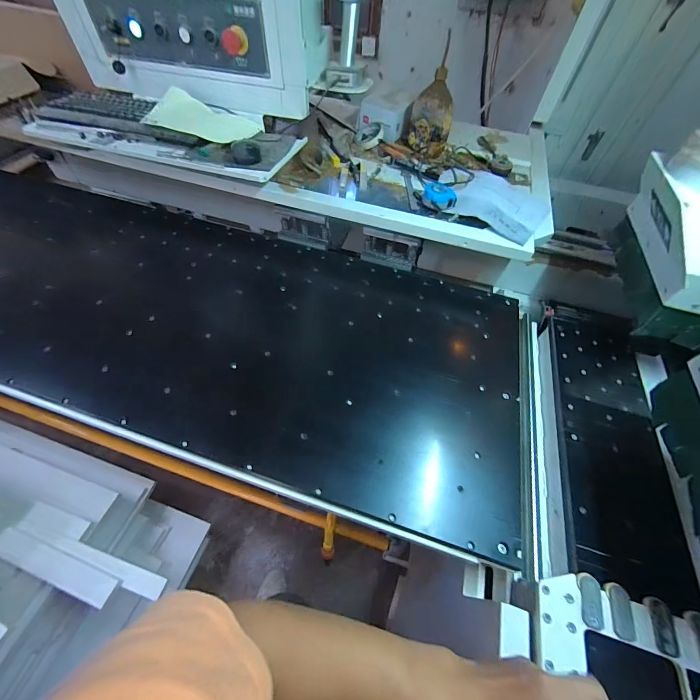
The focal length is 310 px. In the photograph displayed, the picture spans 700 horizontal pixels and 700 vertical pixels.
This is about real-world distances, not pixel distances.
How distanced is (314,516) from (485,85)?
9.297 feet

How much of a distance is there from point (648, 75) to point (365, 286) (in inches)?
55.40

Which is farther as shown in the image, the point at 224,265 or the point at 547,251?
the point at 547,251

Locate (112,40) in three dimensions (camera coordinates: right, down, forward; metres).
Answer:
(-0.572, -0.745, 0.752)

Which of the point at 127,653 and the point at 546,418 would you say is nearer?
the point at 127,653

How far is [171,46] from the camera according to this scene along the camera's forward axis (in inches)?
28.67

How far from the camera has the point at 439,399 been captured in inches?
24.74

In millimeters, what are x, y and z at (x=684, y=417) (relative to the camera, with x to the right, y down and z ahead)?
(488, 99, 455)

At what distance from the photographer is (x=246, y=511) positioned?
133.8 centimetres

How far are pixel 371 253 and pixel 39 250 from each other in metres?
0.876

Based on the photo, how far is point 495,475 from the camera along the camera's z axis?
54.1cm

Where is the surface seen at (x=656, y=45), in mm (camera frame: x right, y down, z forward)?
(1070, -1063, 1091)

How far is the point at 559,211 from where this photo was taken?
4.610 ft

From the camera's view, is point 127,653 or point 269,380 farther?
point 269,380

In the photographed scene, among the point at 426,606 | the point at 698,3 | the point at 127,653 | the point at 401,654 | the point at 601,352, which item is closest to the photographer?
the point at 127,653

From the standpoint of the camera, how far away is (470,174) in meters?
0.869

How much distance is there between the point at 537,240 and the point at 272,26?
74.3 centimetres

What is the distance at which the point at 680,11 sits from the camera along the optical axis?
1.020 meters

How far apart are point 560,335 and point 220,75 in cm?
101.6

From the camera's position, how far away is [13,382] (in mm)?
628

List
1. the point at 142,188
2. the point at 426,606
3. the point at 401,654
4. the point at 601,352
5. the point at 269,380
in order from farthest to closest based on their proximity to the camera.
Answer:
the point at 142,188, the point at 426,606, the point at 601,352, the point at 269,380, the point at 401,654

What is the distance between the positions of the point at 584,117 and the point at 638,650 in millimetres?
1714

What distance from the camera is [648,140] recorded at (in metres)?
1.284
